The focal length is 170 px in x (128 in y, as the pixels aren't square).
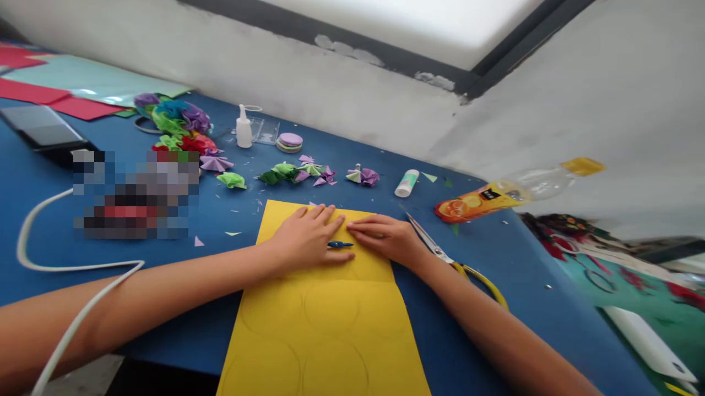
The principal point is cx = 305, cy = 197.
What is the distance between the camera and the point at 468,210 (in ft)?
1.06

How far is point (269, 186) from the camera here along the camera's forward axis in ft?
1.06

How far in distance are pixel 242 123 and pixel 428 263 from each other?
1.377 feet

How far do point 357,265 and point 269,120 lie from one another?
482 mm

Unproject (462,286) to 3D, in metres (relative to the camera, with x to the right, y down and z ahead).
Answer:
(0.199, 0.150, 0.221)

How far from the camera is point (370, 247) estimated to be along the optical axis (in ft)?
0.89

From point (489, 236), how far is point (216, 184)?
0.59 meters

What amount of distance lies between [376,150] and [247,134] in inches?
13.89

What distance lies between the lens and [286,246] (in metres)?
0.21

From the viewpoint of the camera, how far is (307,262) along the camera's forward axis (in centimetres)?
22.1

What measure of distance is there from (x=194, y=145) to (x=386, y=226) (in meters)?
0.36

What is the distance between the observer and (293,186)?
1.114 ft

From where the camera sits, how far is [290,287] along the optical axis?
219 millimetres

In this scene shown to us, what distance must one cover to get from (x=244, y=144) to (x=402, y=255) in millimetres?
388

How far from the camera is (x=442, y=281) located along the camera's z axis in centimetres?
22.6

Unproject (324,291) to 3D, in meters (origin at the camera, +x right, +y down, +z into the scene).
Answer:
(0.025, 0.161, 0.224)

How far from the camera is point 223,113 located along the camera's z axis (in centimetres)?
44.4

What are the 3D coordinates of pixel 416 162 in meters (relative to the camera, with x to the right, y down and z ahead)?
(0.324, -0.130, 0.506)
